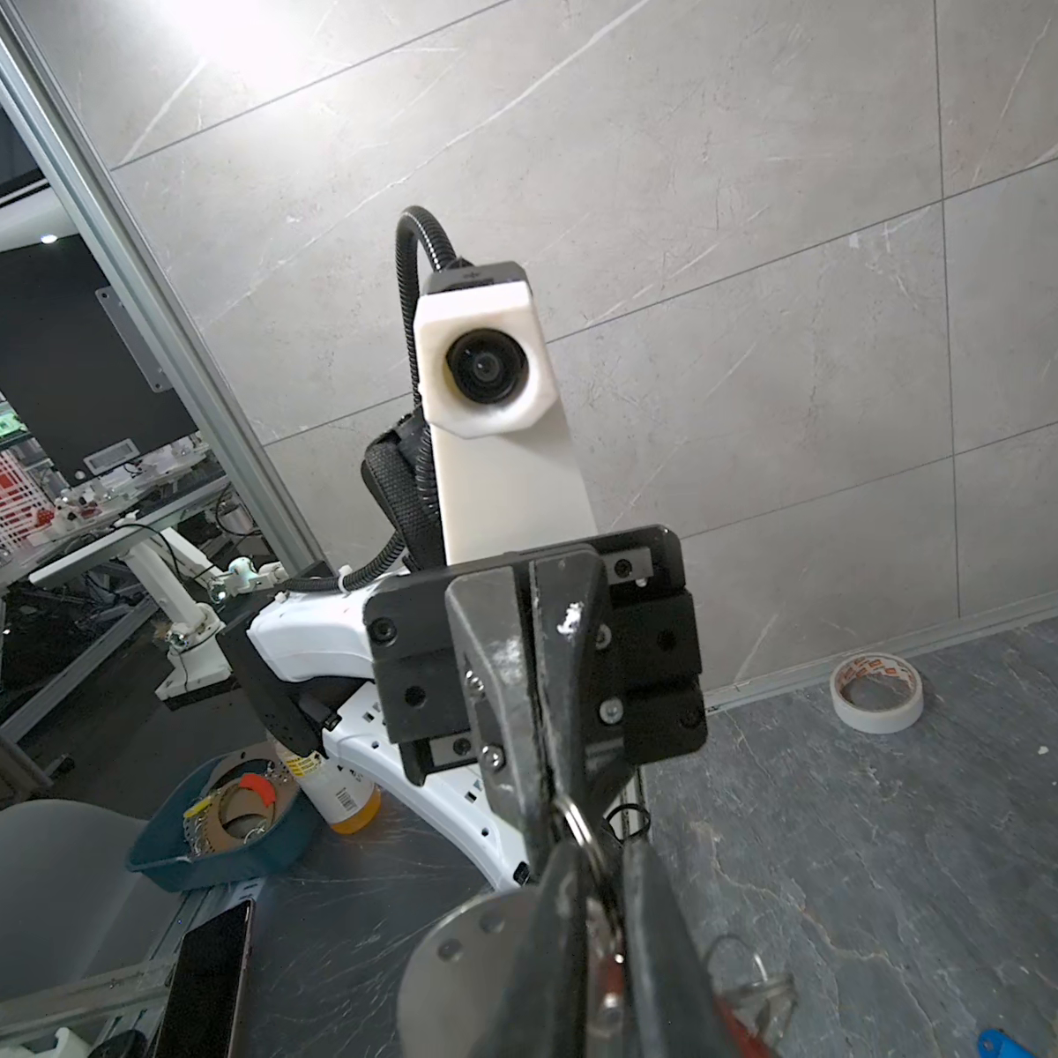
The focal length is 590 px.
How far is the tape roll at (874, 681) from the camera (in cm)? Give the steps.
Real span ≈ 9.0 cm
Edge pixels: (876, 653), (876, 733)
Span in pixels = 733 - 653 = 80 px
Depth = focal length * real span / span in pixels = 590 * 9.0 / 80 = 66.4 cm
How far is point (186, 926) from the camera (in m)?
0.686
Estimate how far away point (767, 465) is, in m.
0.678
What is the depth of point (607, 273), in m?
0.588
